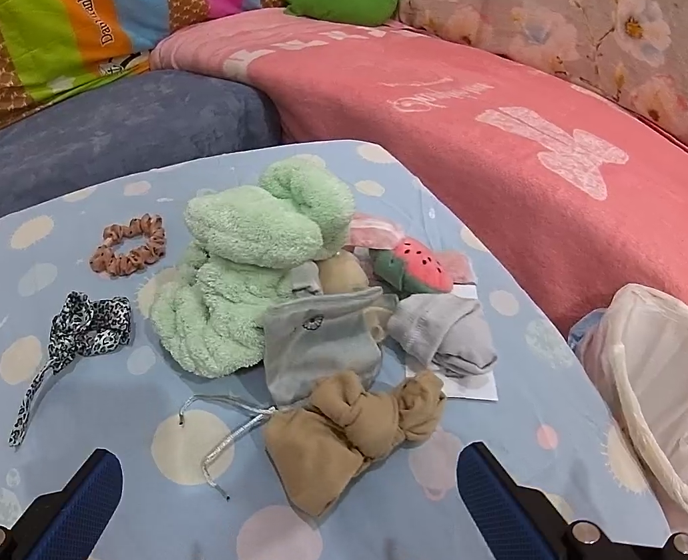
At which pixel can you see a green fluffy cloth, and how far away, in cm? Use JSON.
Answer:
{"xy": [252, 267], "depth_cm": 21.5}

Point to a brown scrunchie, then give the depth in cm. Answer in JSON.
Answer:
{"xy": [127, 245], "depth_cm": 35.9}

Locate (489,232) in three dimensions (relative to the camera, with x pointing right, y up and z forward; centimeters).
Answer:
(19.4, 6.6, 52.2)

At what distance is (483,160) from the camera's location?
1.602 ft

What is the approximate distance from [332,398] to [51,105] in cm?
95.7

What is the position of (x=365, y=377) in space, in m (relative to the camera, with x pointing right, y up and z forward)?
(0.014, -0.060, 0.252)

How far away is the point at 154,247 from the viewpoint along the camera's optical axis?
1.112 ft

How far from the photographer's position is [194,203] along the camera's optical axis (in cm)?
21.4

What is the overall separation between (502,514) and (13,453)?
11.90 inches

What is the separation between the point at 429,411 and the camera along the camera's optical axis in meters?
0.228

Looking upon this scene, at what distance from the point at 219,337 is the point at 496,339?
21.7 centimetres

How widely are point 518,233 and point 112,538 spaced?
0.520 metres

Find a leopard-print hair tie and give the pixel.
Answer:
[84, 329]

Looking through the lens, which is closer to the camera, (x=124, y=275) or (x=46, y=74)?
(x=124, y=275)

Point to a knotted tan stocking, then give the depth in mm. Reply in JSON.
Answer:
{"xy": [352, 436], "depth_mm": 212}

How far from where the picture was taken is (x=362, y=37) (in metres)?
0.894

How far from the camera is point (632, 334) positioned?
0.324 metres

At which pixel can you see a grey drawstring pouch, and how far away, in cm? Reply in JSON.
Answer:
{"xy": [322, 341], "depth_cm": 24.2}

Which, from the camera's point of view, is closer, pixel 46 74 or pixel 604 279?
pixel 604 279

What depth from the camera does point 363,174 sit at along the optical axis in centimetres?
48.2

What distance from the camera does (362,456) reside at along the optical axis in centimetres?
21.2

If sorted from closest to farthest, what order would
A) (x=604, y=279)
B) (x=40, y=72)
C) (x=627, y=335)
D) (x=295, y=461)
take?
(x=295, y=461) → (x=627, y=335) → (x=604, y=279) → (x=40, y=72)

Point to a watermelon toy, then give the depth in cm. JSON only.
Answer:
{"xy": [418, 265], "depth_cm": 30.4}
